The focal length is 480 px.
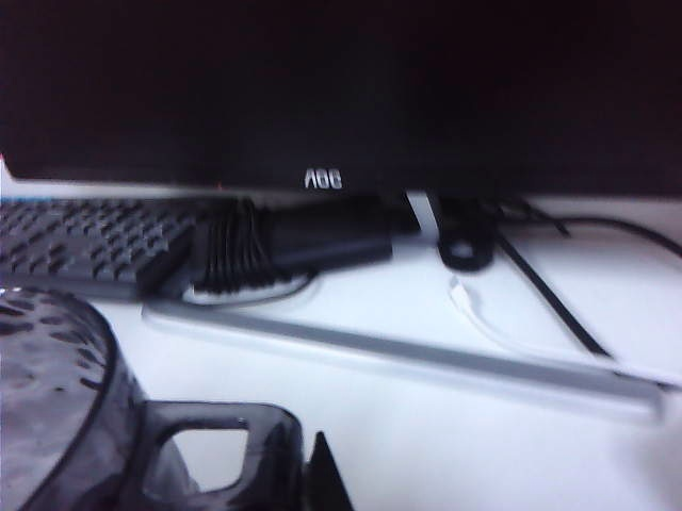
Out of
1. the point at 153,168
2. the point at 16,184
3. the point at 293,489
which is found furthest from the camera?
the point at 16,184

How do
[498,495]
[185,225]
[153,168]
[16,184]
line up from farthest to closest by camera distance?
[16,184]
[185,225]
[153,168]
[498,495]

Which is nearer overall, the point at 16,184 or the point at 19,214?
the point at 19,214

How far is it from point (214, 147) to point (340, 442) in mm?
185

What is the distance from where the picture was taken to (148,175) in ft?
1.086

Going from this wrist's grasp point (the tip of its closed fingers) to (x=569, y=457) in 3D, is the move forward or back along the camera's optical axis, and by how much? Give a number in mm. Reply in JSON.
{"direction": "forward", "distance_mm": 118}

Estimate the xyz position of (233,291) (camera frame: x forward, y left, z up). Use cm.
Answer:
(34.8, 8.1, -2.7)

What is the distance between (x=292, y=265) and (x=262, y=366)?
0.083 meters

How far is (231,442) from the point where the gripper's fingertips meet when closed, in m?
0.168

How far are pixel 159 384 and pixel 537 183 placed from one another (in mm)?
239

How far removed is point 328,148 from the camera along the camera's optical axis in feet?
0.883

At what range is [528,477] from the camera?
20.9cm

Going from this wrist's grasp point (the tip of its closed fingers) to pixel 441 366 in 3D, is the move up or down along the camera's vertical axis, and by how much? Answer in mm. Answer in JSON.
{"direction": "down", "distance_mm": 24}

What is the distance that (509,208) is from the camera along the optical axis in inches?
14.04

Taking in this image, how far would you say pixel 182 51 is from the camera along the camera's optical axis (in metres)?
0.266

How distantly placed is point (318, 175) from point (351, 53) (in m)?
0.072

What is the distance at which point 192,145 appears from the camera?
302mm

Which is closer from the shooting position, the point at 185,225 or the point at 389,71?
the point at 389,71

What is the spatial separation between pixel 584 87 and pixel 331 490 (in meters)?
0.199

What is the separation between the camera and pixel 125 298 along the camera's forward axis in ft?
1.124

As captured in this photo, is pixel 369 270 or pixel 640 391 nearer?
pixel 640 391

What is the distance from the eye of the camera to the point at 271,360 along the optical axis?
0.291 m

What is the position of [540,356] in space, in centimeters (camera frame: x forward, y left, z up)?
(26.0, -10.3, -5.5)

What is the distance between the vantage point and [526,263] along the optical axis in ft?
1.053

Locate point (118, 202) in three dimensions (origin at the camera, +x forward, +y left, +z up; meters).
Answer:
(0.461, 0.216, 0.048)

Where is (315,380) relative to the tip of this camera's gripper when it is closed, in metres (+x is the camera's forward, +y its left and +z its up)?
(0.177, 0.009, -0.034)

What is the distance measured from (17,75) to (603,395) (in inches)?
15.58
